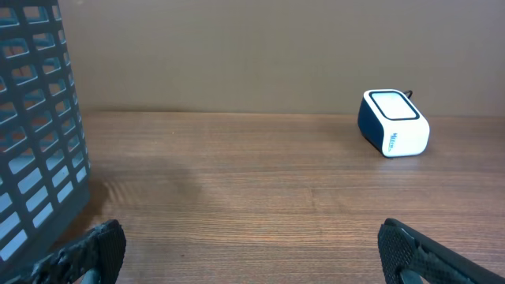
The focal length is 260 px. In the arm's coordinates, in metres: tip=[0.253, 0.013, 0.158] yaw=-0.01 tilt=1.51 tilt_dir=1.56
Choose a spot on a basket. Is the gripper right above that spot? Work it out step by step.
Basket: at (44, 164)
Spot straight below the gripper: below the picture
Gap right in the picture ≈ -0.207 m
Gap up in the picture ≈ 0.144 m
Picture right, in the arm's axes = (cos(yaw), sin(yaw)) = (cos(-0.01), sin(-0.01)) = (1.000, -0.010)
Picture up, in the arm's axes = (-sin(yaw), cos(yaw)) = (0.010, 1.000)
Move = gap right * picture right + gap up * picture up = -0.207 * (1.000, -0.010) + 0.144 * (0.010, 1.000) = (-0.206, 0.146) m
New position = tip + move = (0.253, 0.013) + (-0.206, 0.146) = (0.047, 0.159) m
Length of the move = sqrt((-0.206)^2 + 0.146^2) = 0.252 m
Lined up (within 0.02 m)? 0.252 >= 0.02, so no
